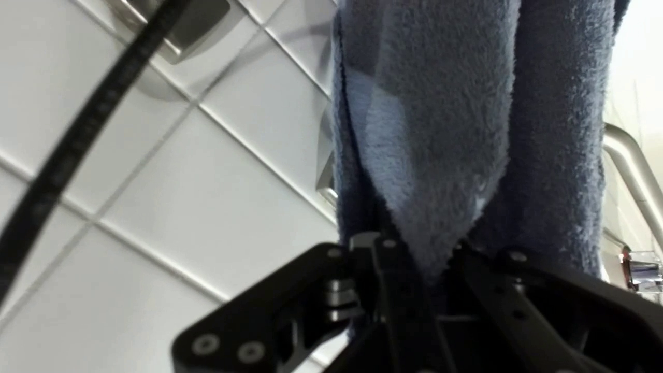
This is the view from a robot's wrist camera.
Q: I'm wondering how far the point at (263, 242) is from the point at (69, 292). In cm, please.
A: 9.0 centimetres.
Q: camera distance: the point at (104, 314) less than the point at (591, 168)? Return a boolean.
A: False
Q: quick q: the point at (110, 18) under 7 centimetres from the cam? Return a boolean.
A: False
Q: What is the distance between the point at (104, 314) and the point at (591, 168), measured point to point in cm?
A: 19.4 centimetres.
Q: Which object, the point at (69, 292) or the point at (175, 209), has more distance to the camera?
A: The point at (175, 209).
Q: Is the point at (263, 242) less than 40 centimetres out from the lens? Return a boolean.
A: True
